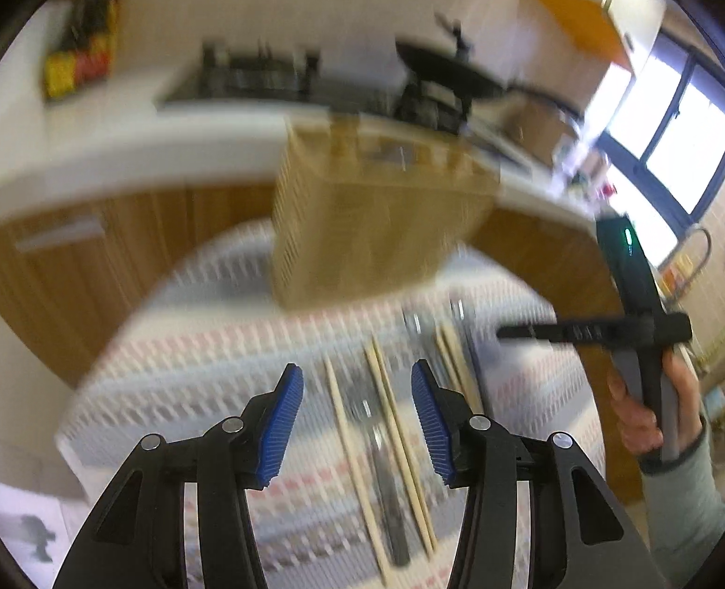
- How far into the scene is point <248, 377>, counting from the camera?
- 7.9 inches
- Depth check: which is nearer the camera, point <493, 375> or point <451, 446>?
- Point <451, 446>
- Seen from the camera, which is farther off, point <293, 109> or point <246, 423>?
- Point <293, 109>
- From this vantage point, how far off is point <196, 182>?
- 9.6 inches
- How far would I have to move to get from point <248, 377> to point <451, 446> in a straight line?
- 6.7 inches
